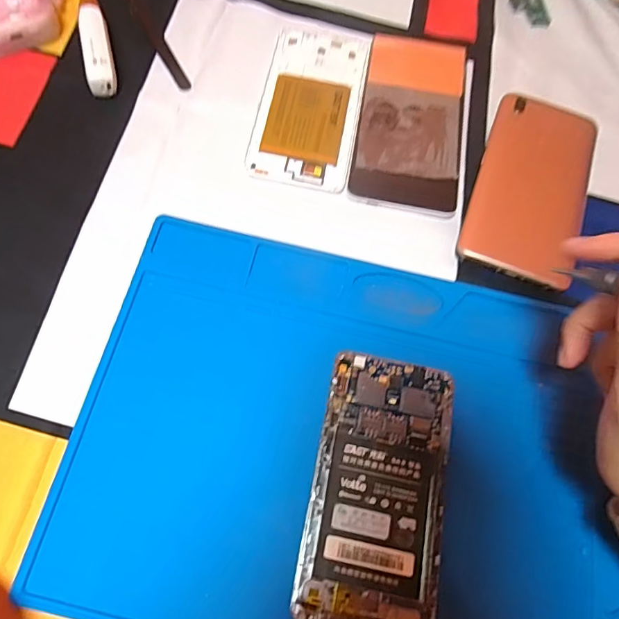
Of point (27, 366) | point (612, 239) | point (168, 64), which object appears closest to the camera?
point (612, 239)

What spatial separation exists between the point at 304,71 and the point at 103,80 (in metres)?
0.147

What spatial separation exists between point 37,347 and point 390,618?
242 millimetres

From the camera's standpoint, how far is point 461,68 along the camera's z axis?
373 mm

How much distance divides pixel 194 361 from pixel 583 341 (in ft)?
0.676

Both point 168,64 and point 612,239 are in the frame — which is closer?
point 612,239

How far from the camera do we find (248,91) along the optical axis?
35.3 centimetres

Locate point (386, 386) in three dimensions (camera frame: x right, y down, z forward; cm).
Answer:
(4.4, 4.5, 27.2)

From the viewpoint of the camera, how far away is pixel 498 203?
1.095 feet

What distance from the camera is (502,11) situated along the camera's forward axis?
41.5 centimetres

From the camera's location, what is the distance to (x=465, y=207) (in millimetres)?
332

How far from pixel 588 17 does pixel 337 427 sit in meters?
0.417

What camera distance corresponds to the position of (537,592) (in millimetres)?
252

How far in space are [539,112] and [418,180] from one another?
116 mm

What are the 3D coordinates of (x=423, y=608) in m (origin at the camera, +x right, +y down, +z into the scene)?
(0.056, 0.148, 0.232)

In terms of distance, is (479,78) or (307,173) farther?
(479,78)

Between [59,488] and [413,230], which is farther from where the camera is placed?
[413,230]

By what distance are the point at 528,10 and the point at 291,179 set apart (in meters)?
0.269

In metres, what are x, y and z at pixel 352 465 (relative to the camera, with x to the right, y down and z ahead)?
(0.023, 0.085, 0.256)

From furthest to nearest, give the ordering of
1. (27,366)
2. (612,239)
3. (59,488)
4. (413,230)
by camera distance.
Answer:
(413,230) > (27,366) > (59,488) > (612,239)

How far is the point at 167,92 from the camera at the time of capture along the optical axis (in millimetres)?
350

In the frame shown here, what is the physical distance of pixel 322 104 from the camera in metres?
0.354

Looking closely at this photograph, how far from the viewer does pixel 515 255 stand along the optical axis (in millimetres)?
316
